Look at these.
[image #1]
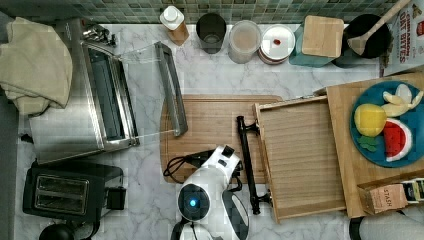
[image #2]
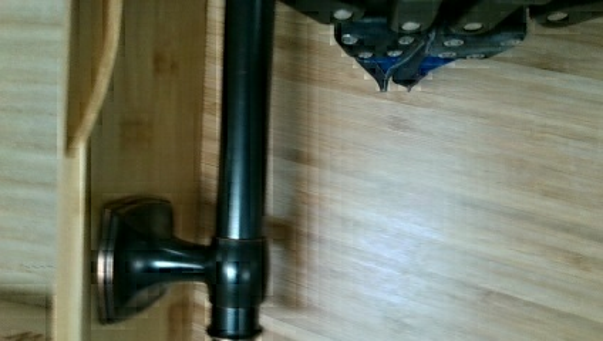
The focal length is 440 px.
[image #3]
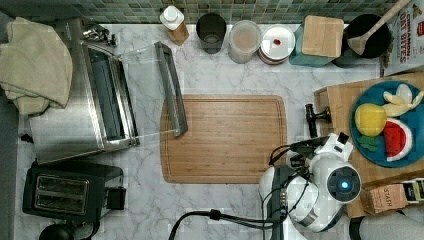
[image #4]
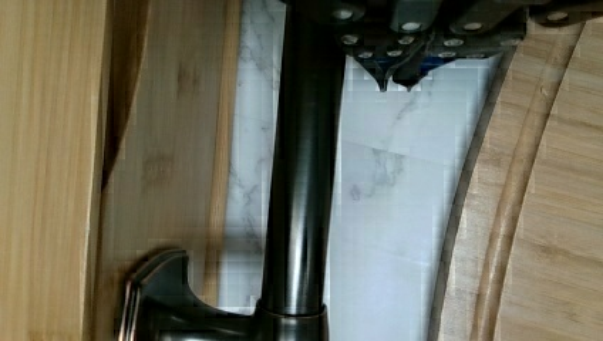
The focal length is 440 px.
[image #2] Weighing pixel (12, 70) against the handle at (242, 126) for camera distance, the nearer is the handle at (242, 126).
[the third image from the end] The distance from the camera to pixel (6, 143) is 28.1cm.
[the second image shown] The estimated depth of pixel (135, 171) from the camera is 20.1cm.
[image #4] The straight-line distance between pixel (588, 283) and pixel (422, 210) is 8.1cm.
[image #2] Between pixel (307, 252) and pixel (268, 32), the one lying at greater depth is pixel (307, 252).
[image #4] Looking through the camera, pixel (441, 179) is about 22.2cm away.
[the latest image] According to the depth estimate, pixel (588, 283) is 20.5cm from the camera.
